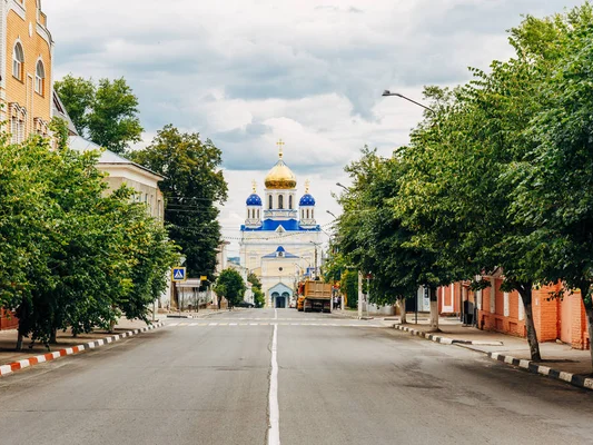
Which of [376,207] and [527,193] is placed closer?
[527,193]

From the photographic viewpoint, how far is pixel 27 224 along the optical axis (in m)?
18.2

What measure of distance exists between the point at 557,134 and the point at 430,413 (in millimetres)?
5014

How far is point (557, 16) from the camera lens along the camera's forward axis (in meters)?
19.3

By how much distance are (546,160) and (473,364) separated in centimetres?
911

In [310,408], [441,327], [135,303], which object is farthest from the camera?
[441,327]

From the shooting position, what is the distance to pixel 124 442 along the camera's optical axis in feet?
33.1

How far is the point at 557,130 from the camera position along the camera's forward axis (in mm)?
14899

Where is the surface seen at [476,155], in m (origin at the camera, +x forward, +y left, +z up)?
(19.96, -3.82, 1.43)

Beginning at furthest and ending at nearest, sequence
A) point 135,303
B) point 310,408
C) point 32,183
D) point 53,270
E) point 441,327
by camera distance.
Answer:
point 441,327, point 135,303, point 53,270, point 32,183, point 310,408

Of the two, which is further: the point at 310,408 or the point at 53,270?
the point at 53,270

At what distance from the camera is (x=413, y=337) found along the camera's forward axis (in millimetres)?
36446

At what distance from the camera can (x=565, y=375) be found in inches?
749

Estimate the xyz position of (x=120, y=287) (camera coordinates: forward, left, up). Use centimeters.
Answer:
(2779, 521, -193)

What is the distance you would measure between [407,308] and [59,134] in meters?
48.3

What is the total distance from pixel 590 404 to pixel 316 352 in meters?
11.7

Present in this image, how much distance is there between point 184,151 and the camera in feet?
240

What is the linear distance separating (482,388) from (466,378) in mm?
2010

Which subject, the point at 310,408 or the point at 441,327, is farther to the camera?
the point at 441,327

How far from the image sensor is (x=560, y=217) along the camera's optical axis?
15574mm

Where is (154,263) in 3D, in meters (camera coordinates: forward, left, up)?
(35.21, 5.35, -1.52)

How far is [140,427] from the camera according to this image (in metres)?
11.2

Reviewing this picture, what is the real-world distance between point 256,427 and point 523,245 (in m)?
8.68
